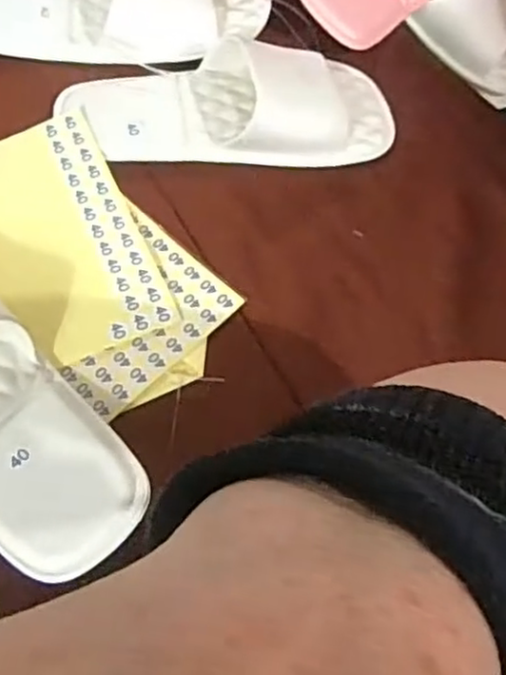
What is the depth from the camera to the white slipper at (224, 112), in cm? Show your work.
Edges: (55, 104), (393, 116)
True span across the line of sight ≈ 22.4 cm
Span in the image = √((393 - 55)² + (116 - 104)²) = 338 px
Focal length ≈ 690 px
Distance from the camera = focal length · true span / span in the image = 690 · 22.4 / 338 = 45.7 cm
